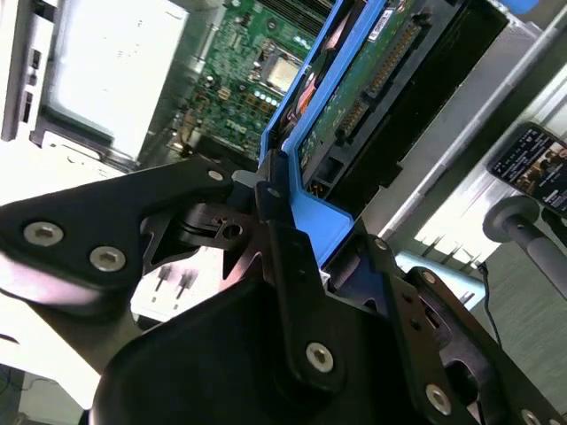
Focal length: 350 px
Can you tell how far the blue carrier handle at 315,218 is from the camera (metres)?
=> 0.131 metres
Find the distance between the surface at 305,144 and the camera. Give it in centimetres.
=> 15.7 centimetres
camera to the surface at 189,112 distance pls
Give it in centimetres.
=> 42.3 centimetres
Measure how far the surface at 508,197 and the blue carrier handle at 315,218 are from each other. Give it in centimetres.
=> 49.6 centimetres
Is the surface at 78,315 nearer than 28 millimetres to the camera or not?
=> No
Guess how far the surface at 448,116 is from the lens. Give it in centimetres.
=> 34.9 centimetres
